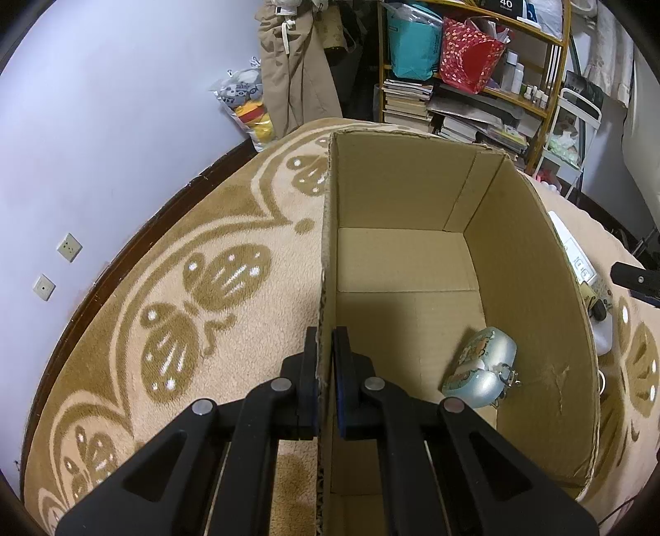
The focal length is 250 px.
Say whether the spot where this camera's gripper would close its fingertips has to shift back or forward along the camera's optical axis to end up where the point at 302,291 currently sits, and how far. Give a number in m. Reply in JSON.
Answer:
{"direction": "forward", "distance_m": 0.105}

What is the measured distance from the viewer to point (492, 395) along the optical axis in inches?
4.89

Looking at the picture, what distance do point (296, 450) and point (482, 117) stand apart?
1.122 metres

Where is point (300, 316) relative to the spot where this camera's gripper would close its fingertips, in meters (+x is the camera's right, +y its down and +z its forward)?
(-0.022, 0.007, 0.090)

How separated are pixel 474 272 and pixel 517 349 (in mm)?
93

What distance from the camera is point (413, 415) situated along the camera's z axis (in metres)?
0.062

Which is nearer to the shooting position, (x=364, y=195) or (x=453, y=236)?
(x=364, y=195)

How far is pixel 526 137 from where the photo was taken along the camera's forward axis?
2.281 ft

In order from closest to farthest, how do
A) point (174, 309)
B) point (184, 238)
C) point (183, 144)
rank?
point (174, 309), point (184, 238), point (183, 144)

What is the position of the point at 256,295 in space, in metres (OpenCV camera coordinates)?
(-0.067, 0.025, 0.238)

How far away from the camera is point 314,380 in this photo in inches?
3.18

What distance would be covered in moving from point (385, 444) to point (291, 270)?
206mm

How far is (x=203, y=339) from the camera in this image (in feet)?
0.709

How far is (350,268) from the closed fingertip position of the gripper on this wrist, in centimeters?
10.3

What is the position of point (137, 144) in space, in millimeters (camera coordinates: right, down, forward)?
(-718, -473, 680)

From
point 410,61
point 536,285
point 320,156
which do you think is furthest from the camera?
point 410,61

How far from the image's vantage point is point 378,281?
0.712 feet

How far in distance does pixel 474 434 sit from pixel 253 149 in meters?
1.347

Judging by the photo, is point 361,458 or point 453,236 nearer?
point 361,458

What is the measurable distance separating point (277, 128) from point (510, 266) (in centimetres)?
103.4

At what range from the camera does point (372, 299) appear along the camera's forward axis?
8.24 inches

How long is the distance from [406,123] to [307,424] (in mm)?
1109

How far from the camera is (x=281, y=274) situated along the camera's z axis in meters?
0.249

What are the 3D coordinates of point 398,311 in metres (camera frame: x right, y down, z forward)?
(0.059, 0.034, 0.202)

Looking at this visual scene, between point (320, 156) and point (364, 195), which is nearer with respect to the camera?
point (364, 195)

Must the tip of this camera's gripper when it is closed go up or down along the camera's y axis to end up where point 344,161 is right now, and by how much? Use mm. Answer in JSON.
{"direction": "up", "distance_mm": 116}

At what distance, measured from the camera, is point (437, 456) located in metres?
0.056
